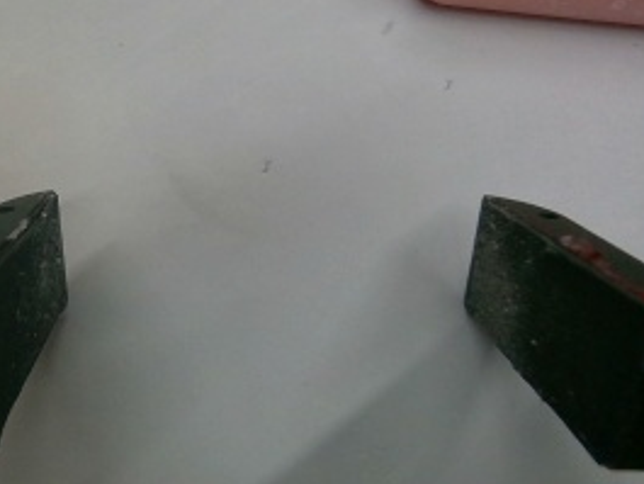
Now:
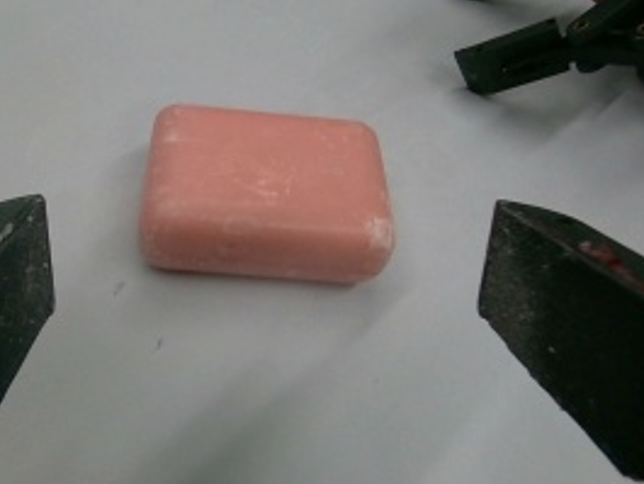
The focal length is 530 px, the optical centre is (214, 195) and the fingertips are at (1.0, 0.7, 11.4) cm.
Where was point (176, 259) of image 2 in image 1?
out of view
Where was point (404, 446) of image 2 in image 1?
out of view
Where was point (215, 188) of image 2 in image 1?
out of view
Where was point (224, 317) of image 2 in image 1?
[523, 60]
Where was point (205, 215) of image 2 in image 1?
out of view
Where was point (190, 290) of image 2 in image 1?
[474, 33]
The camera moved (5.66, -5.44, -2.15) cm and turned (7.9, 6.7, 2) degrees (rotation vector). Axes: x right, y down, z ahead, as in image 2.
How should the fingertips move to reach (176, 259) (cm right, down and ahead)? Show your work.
Match in image 1: out of view, so can't triangulate
Depth by eye: about 15.8 cm
Right of the camera = (x - centre x) * depth / focal length = (176 - 214) * 15.8 / 530 = -1.1 cm
Down from the camera = (y - centre y) * depth / focal length = (259 - 195) * 15.8 / 530 = 1.9 cm
Offset = (right, down, depth) - fingertips = (-1.1, 1.9, 15.8) - (1.0, 0.7, 11.4) = (-2.1, 1.2, 4.4) cm
Is that point where the fingertips would close? no
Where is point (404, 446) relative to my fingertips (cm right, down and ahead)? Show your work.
Match in image 1: out of view, so can't triangulate
Depth by eye: about 14.5 cm
Right of the camera = (x - centre x) * depth / focal length = (404 - 214) * 14.5 / 530 = 5.2 cm
Down from the camera = (y - centre y) * depth / focal length = (446 - 195) * 14.5 / 530 = 6.9 cm
Offset = (right, down, depth) - fingertips = (5.2, 6.9, 14.5) - (1.0, 0.7, 11.4) = (4.2, 6.2, 3.1) cm
Is that point where the fingertips would close? no
